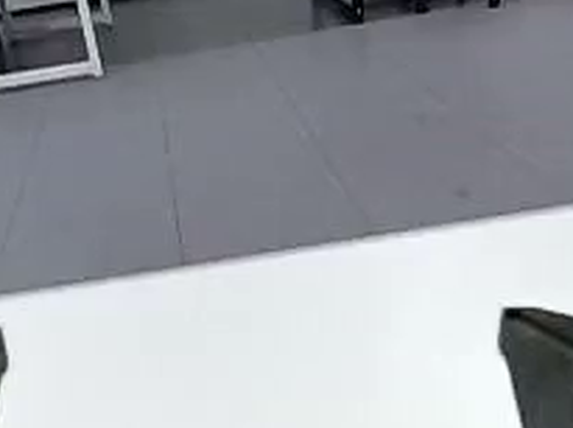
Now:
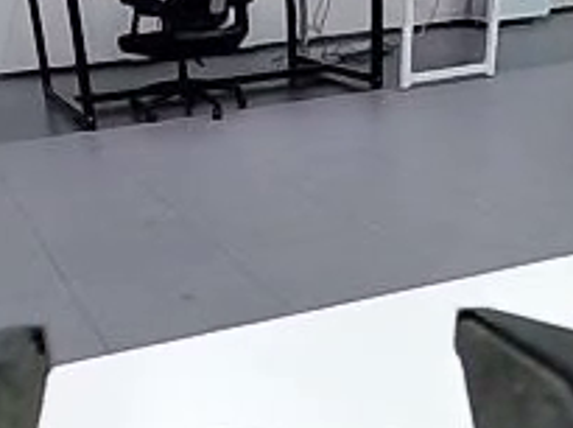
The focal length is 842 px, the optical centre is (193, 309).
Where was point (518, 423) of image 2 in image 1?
on the gripper
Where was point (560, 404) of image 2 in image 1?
on the gripper
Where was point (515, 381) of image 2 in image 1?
on the gripper
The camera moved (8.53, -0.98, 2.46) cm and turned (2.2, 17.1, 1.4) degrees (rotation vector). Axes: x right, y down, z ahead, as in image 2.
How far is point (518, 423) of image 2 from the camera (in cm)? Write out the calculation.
Match in image 1: it moves with the camera, so can't triangulate
Estimated depth ≈ 8.1 cm
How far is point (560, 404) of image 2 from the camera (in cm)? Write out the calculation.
Match in image 1: it moves with the camera, so can't triangulate
Estimated depth ≈ 7.2 cm
